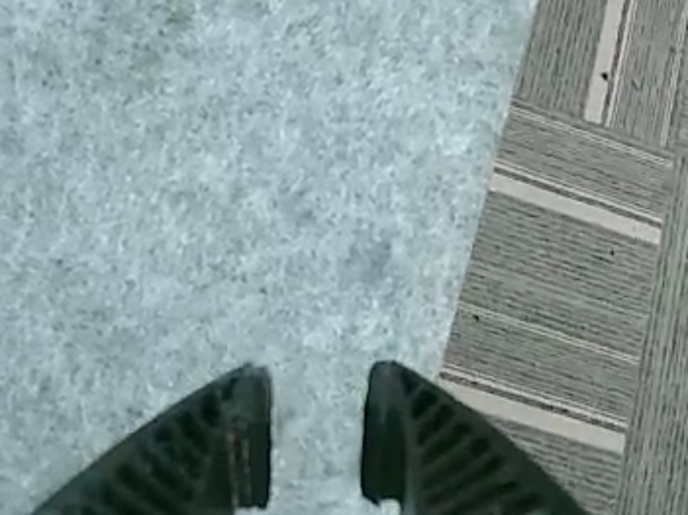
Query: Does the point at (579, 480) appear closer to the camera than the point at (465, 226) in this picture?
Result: no
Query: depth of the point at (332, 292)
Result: approximately 0.18m
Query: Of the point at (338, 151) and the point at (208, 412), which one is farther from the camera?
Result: the point at (338, 151)
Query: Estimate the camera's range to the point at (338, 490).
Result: approximately 0.17m
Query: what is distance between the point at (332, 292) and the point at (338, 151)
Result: approximately 0.03m
